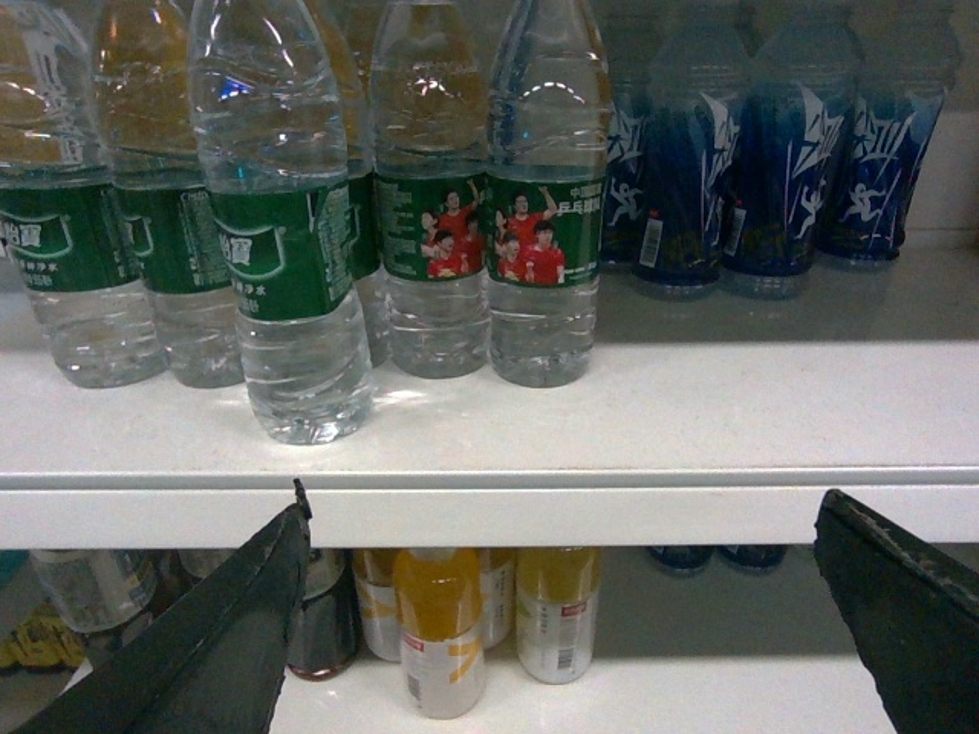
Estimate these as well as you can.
Input: How far across, left or right, is the bottle near column 266, row 118 from the jaws? Round it.
Output: Should be 4 in left.
Input: The bottle near column 266, row 118 — how far ahead of the fingertips along the approach axis? Round it.
Output: Estimated 7 in.
